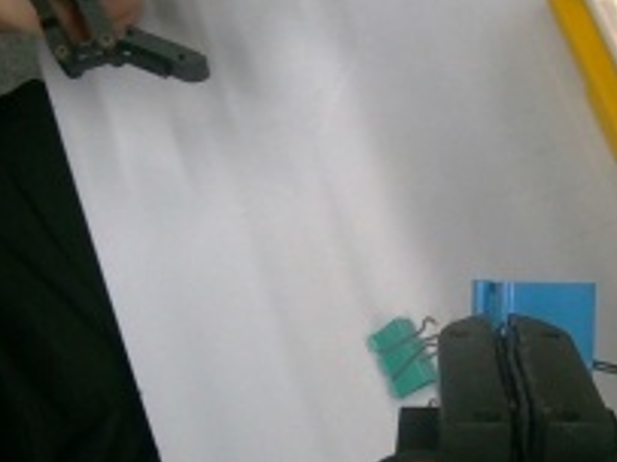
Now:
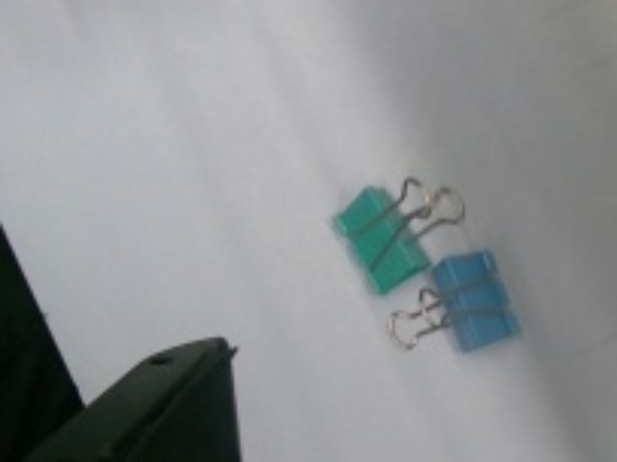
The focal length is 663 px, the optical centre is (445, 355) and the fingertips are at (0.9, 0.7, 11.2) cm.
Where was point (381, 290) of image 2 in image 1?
[399, 395]
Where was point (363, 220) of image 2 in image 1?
[390, 341]
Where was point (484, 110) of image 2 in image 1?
[489, 267]
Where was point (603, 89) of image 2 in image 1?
[581, 255]
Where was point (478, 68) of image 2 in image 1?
[487, 234]
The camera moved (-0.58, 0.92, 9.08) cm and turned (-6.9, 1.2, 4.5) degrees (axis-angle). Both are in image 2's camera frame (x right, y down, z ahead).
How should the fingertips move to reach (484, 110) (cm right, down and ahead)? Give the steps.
In image 1: (489, 267)
Lens distortion: small
Corrected for the turn = (489, 267) rotated by (6.9, -1.2, -4.5) degrees = (466, 181)
Parallax in y = 181 − 110 = 71 px
Pixels from centre = 181 − 355 = -174 px
Depth = (focal length × move down − pixels from centre × move ahead) ÷ parallax = (663 × 0.92 − (-174) × 9.08) ÷ 71 = (609.96 − (-1579.92)) ÷ 71 = 2189.88 ÷ 71 = 30.8 cm
Right of the camera = (x − centre x) × depth ÷ focal length = (484 − 445) × 30.8 ÷ 663 = 1.8 cm
Down from the camera = (y − centre y) × depth ÷ focal length = (110 − 355) × 30.8 ÷ 663 = -11.4 cm
From the fingertips = (right, down, depth) − fingertips = (1.8, -11.4, 30.8) − (0.9, 0.7, 11.2) = (0.9, -12.1, 19.6) cm
Between the fingers? no
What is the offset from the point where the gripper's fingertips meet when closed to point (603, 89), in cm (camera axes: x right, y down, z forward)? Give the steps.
In image 1: (581, 255)
Lens distortion: small
Corrected for the turn = (581, 255) rotated by (6.9, -1.2, -4.5) degrees = (558, 162)
Parallax in y = 162 − 89 = 73 px
Pixels from centre = 162 − 355 = -193 px
Depth = (focal length × move down − pixels from centre × move ahead) ÷ parallax = (663 × 0.92 − (-193) × 9.08) ÷ 73 = (609.96 − (-1752.44)) ÷ 73 = 2362.4 ÷ 73 = 32.4 cm
Right of the camera = (x − centre x) × depth ÷ focal length = (603 − 445) × 32.4 ÷ 663 = 7.7 cm
Down from the camera = (y − centre y) × depth ÷ focal length = (89 − 355) × 32.4 ÷ 663 = -13.0 cm
From the fingertips = (right, down, depth) − fingertips = (7.7, -13.0, 32.4) − (0.9, 0.7, 11.2) = (6.8, -13.7, 21.2) cm
Between the fingers? no
